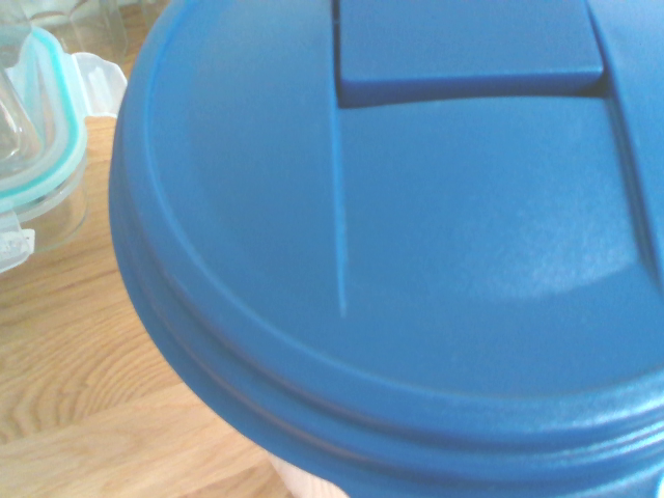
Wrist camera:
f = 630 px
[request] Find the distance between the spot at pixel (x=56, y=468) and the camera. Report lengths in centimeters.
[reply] Approx. 28.9 centimeters
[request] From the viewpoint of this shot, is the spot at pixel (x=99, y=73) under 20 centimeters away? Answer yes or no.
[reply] No
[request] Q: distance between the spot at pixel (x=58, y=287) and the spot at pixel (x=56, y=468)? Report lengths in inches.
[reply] Approx. 3.7 inches
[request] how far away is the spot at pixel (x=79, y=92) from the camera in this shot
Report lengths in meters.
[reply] Approx. 0.322 meters
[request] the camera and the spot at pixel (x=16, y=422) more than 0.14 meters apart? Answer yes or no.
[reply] Yes
